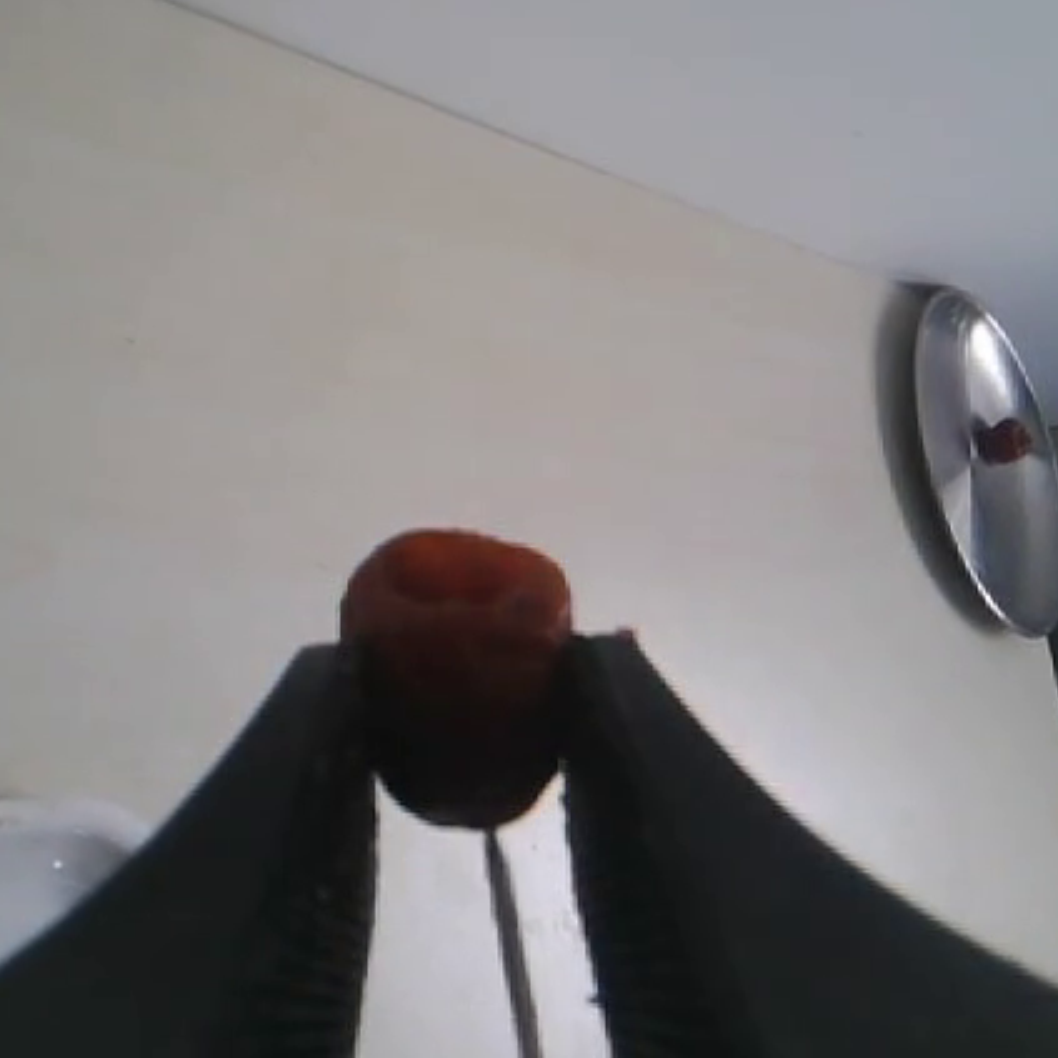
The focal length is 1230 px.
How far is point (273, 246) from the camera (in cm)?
36.5
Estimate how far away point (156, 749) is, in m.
0.294
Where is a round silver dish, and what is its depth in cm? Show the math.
Position in the image: (991, 498)
Edges: (945, 288), (1032, 637)
Size in pixels = sqrt((1032 - 945)**2 + (637 - 288)**2) = 360 px
Actual size ~ 21.3 cm
Distance from the camera = focal length * actual size / size in pixels = 1230 * 21.3 / 360 = 72.8 cm
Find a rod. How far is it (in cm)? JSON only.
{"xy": [508, 936], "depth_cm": 36.5}
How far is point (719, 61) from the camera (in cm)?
43.1
